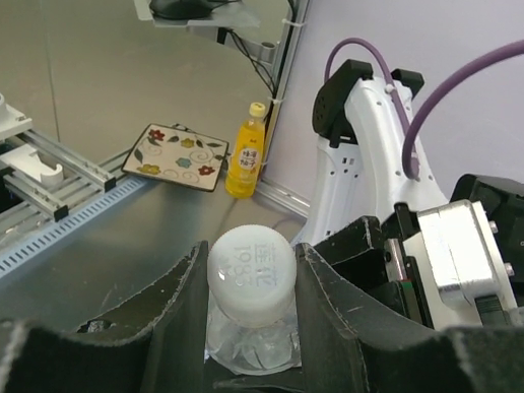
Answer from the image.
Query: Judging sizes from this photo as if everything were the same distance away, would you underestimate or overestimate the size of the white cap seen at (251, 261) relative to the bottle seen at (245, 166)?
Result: overestimate
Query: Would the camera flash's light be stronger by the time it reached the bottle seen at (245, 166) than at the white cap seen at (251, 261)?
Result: no
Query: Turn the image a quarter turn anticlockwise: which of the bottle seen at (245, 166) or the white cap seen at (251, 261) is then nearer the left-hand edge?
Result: the bottle
